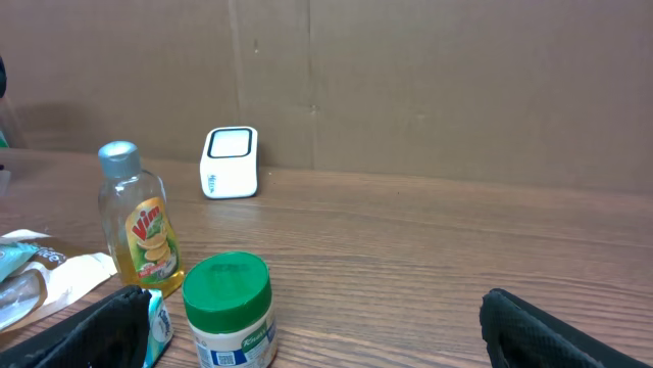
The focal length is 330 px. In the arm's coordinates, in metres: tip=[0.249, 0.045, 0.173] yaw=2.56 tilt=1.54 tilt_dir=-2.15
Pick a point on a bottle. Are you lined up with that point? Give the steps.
Bottle: pixel (141, 239)
Going straight down, the gripper lands: below the image
Offset right in the image: about -0.175 m
Offset up in the image: about 0.186 m
Image right, in the arm's axes = (cos(yaw), sin(yaw)) = (cos(2.56), sin(2.56)) = (-0.836, 0.549)
Image up, in the arm's axes = (-sin(yaw), cos(yaw)) = (-0.549, -0.836)
Move = offset right * image right + offset up * image up = -0.175 * (-0.836, 0.549) + 0.186 * (-0.549, -0.836) = (0.044, -0.252) m
New position = tip + move = (0.249, 0.045) + (0.044, -0.252) = (0.293, -0.207) m
Length of the move = sqrt(0.044^2 + (-0.252)^2) = 0.256 m
Lined up (within 0.02 m)? 0.256 >= 0.02, so no
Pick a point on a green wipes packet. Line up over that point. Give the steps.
Green wipes packet: pixel (161, 331)
Going straight down, the gripper lands: below the image
Offset right in the image: about -0.143 m
Offset up in the image: about 0.128 m
Image right, in the arm's axes = (cos(yaw), sin(yaw)) = (cos(2.56), sin(2.56)) = (-0.836, 0.549)
Image up, in the arm's axes = (-sin(yaw), cos(yaw)) = (-0.549, -0.836)
Move = offset right * image right + offset up * image up = -0.143 * (-0.836, 0.549) + 0.128 * (-0.549, -0.836) = (0.049, -0.186) m
New position = tip + move = (0.249, 0.045) + (0.049, -0.186) = (0.298, -0.141) m
Length of the move = sqrt(0.049^2 + (-0.186)^2) = 0.192 m
Already lined up (within 0.02 m)? 0.192 >= 0.02, so no
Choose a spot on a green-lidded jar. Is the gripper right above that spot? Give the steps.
Green-lidded jar: pixel (228, 287)
Going straight down, the gripper lands: below the image
Offset right in the image: about -0.073 m
Offset up in the image: about 0.116 m
Image right, in the arm's axes = (cos(yaw), sin(yaw)) = (cos(2.56), sin(2.56)) = (-0.836, 0.549)
Image up, in the arm's axes = (-sin(yaw), cos(yaw)) = (-0.549, -0.836)
Move = offset right * image right + offset up * image up = -0.073 * (-0.836, 0.549) + 0.116 * (-0.549, -0.836) = (-0.003, -0.137) m
New position = tip + move = (0.249, 0.045) + (-0.003, -0.137) = (0.246, -0.092) m
Length of the move = sqrt((-0.003)^2 + (-0.137)^2) = 0.137 m
Lined up (within 0.02 m)? 0.137 >= 0.02, so no
